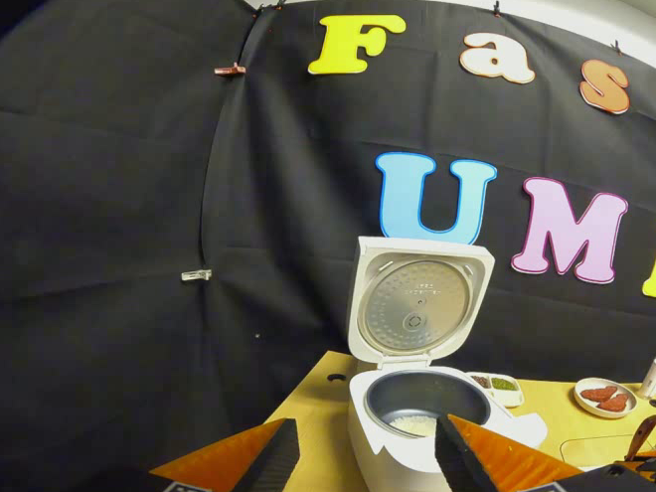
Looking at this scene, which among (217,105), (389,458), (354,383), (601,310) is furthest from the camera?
(217,105)

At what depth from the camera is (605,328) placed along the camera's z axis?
655 millimetres

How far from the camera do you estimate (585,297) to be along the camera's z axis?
0.681 m

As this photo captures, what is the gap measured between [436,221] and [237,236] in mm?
585

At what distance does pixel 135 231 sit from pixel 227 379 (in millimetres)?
619

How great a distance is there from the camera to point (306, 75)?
34.31 inches

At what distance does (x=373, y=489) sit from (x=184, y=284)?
2.517 feet

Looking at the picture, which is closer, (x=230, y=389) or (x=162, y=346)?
(x=162, y=346)

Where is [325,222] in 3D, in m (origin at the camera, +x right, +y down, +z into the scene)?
(-0.008, -0.078, 0.906)

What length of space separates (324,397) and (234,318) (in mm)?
443

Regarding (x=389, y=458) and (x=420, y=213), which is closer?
(x=389, y=458)

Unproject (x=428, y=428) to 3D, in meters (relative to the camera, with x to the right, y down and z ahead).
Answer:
(0.173, 0.367, 0.456)

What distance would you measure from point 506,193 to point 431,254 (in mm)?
479

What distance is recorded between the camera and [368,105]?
83.7 centimetres

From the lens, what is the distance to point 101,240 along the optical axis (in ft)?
1.940

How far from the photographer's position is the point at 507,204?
2.500 ft

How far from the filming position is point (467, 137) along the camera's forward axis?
777mm

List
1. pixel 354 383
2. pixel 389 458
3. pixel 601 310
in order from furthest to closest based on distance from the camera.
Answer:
pixel 601 310
pixel 354 383
pixel 389 458

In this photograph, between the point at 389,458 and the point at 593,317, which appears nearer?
the point at 389,458

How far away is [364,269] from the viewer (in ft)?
1.532

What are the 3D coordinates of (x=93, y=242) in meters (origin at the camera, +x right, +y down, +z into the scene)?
(-0.524, -0.029, 0.570)

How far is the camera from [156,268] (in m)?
0.758

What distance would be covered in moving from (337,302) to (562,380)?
2.531ft
